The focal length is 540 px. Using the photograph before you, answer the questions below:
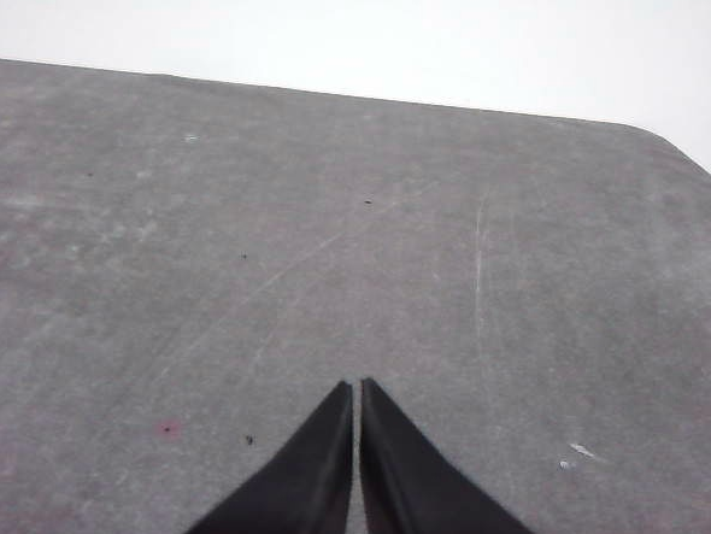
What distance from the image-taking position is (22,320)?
0.967 feet

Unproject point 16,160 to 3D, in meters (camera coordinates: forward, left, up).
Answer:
(0.446, 0.276, 0.086)

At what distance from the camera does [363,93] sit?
2.227ft

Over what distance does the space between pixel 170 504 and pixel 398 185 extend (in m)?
0.337

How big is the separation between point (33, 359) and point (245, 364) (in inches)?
4.07

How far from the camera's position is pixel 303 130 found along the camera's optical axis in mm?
573

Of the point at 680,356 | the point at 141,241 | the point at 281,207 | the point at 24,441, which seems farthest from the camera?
the point at 281,207

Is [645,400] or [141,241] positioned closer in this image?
[645,400]

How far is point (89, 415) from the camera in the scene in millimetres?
249

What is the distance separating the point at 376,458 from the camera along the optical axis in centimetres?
9.0

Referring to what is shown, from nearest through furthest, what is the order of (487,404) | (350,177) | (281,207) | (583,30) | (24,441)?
1. (24,441)
2. (487,404)
3. (281,207)
4. (350,177)
5. (583,30)

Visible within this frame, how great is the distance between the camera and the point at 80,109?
1.821ft

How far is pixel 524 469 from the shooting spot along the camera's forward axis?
0.818 ft

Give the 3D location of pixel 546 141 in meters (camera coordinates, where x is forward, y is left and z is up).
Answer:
(0.624, -0.218, 0.143)

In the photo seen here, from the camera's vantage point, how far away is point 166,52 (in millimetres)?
658

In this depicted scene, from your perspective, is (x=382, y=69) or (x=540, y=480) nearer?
(x=540, y=480)

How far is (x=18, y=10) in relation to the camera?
636 mm

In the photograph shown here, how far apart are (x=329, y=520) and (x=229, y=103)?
23.68 inches

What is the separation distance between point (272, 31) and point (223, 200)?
12.16 inches

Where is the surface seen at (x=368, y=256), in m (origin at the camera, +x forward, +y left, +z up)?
(0.385, -0.009, 0.008)

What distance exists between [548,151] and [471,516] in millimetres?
583

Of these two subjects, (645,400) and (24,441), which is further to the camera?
(645,400)

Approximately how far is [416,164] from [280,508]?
0.480 metres
